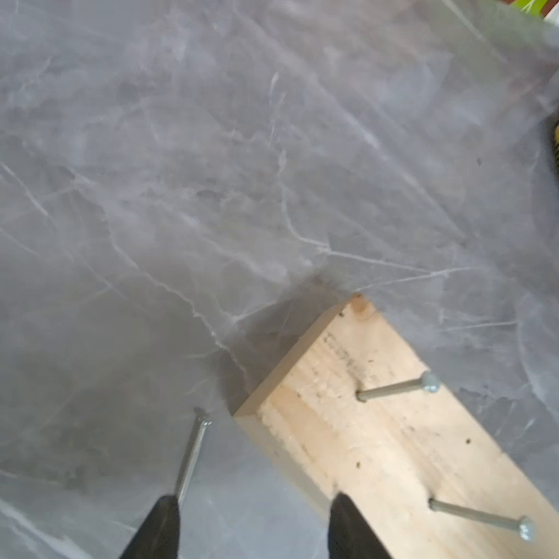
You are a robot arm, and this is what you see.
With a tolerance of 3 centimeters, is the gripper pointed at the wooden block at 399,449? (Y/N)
N

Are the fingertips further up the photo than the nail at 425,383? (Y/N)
N

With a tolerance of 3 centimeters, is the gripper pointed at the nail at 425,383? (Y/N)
N

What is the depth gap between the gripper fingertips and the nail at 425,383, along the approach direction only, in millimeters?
38

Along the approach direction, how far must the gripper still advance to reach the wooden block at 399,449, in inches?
2.3

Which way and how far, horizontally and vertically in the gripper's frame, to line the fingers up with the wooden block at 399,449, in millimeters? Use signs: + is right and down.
(65, 38)

